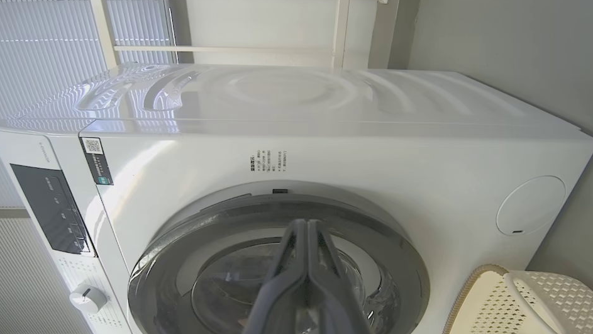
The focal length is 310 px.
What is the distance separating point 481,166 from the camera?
0.392 m

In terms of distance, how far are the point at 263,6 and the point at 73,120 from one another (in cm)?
79.6

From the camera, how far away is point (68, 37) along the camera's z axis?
1.086m

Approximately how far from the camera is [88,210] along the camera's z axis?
406 mm

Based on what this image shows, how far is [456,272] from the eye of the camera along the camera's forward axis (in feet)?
1.615

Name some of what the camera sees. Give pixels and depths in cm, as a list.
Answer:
- narrow dark sticker [98, 160]: 37.1 cm
- white dial [85, 298]: 46.8 cm
- dark control panel [49, 208]: 40.7 cm

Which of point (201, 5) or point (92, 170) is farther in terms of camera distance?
point (201, 5)

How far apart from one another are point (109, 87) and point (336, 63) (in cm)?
74.3

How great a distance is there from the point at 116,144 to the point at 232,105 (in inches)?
6.43

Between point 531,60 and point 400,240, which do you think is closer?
point 400,240

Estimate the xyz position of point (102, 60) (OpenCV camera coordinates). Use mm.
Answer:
(-716, -393, 1133)

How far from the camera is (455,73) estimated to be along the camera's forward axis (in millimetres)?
670

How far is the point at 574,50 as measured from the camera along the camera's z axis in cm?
43.8

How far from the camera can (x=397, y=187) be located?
404 mm

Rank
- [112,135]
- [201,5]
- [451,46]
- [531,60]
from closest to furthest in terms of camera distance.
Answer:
[112,135] → [531,60] → [451,46] → [201,5]

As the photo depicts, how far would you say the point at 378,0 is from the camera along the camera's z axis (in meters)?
0.977

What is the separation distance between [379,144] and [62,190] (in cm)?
40.8

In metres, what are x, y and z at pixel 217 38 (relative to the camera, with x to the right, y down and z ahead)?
(-0.266, -0.441, 1.063)
